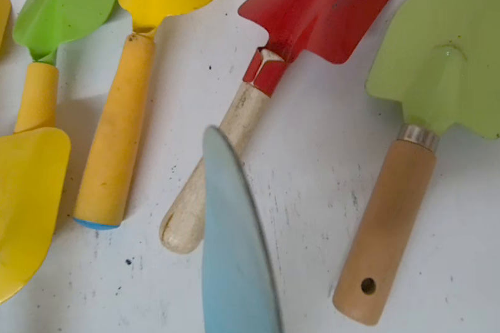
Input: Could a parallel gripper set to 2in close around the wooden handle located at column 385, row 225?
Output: yes
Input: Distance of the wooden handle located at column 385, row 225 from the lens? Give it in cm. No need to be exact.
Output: 19
